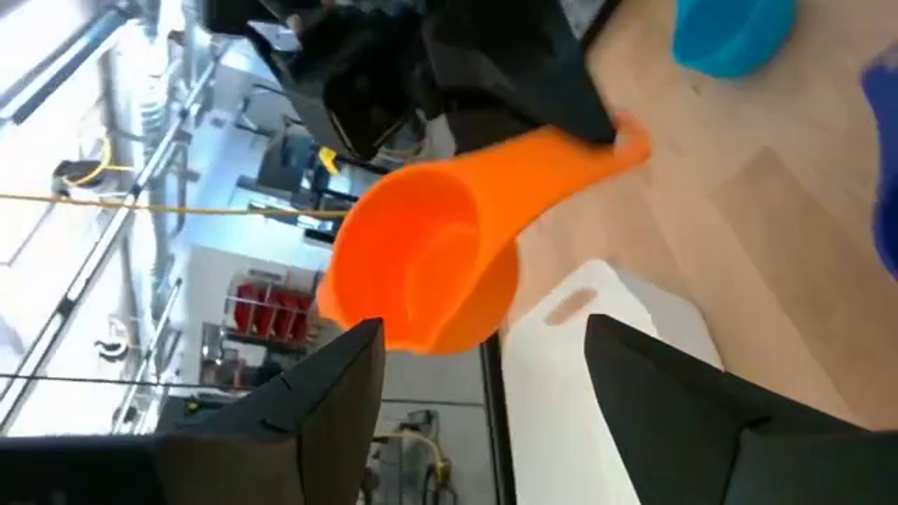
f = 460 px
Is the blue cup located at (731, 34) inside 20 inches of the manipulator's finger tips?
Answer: Yes.
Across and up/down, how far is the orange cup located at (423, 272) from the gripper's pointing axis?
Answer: Left: 1.0 inches; down: 1.0 inches.
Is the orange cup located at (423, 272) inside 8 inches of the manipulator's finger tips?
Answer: Yes.
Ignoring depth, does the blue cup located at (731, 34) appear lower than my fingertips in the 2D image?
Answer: No.
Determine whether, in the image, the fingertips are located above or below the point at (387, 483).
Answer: Above.
